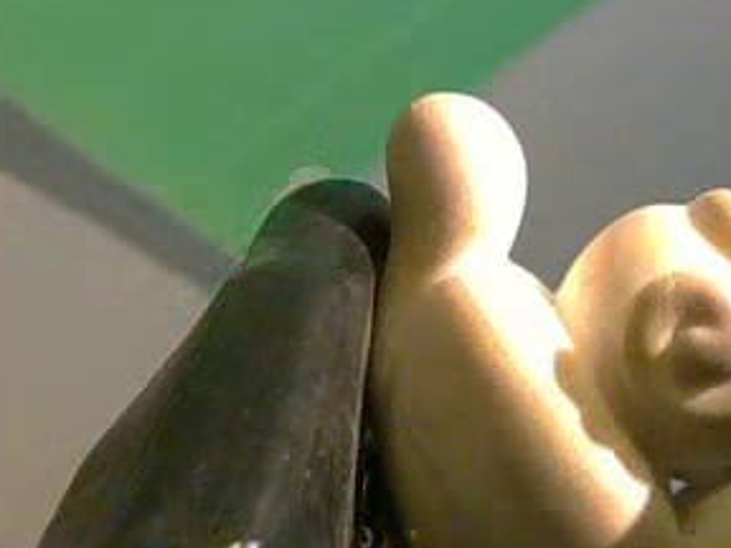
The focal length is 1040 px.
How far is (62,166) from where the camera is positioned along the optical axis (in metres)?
0.719

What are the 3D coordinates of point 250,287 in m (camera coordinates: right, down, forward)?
(-0.008, 0.001, 0.074)

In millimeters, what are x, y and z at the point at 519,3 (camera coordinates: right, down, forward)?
(100, -177, 657)

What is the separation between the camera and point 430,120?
3.40 inches

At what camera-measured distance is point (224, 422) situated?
2.51 inches

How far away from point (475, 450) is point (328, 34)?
608mm

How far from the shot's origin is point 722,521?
0.075 metres

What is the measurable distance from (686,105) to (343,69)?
0.264m

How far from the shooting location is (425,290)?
79 millimetres

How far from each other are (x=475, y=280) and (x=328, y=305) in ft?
0.039

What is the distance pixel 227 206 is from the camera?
74.7 centimetres

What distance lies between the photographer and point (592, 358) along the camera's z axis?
0.076 m

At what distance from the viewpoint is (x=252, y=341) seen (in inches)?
2.70

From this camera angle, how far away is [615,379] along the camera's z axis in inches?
2.92

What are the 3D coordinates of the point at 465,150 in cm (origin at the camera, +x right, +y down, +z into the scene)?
(0.8, -1.0, 8.4)
